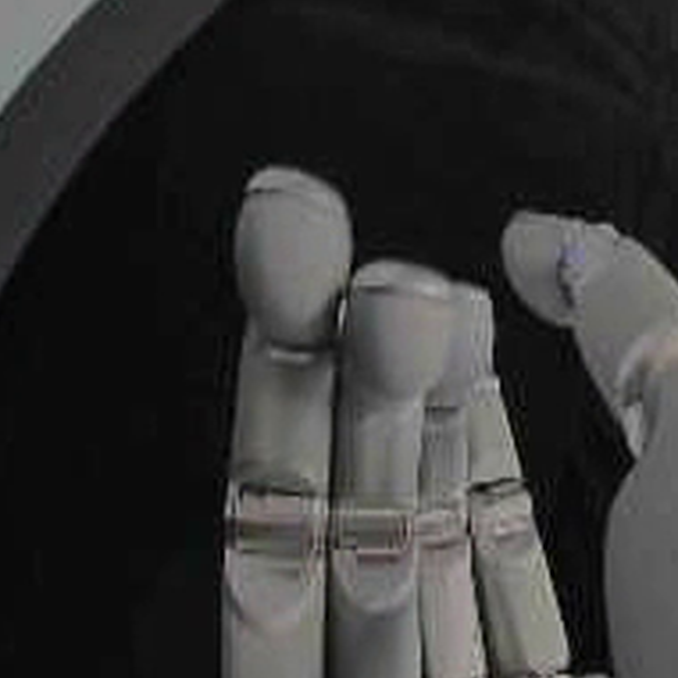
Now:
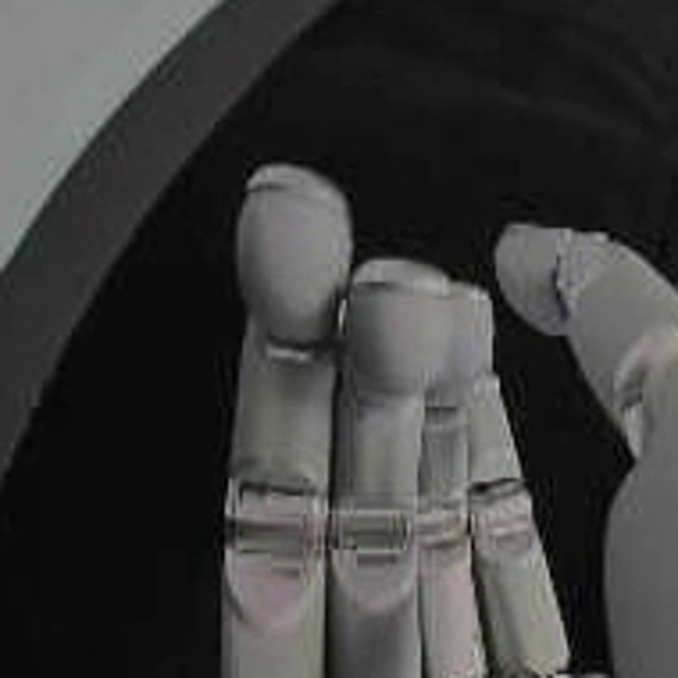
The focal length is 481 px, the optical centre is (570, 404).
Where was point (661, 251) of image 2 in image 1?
[639, 224]
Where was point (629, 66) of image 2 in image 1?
[615, 36]
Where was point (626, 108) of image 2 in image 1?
[609, 79]
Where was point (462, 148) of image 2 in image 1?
[438, 109]
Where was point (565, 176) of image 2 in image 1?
[543, 143]
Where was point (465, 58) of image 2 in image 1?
[447, 19]
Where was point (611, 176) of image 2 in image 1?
[591, 146]
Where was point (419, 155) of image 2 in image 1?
[394, 114]
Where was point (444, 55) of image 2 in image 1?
[425, 15]
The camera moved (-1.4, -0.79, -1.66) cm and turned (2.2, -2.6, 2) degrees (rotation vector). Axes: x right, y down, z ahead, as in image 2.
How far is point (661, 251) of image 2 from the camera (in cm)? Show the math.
Same point in image 1: (639, 224)
Lens distortion: too large to triangulate
Estimated depth ≈ 88.1 cm
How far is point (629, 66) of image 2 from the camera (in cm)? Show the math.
Same point in image 1: (615, 36)
Lens distortion: too large to triangulate
Estimated depth ≈ 105.6 cm
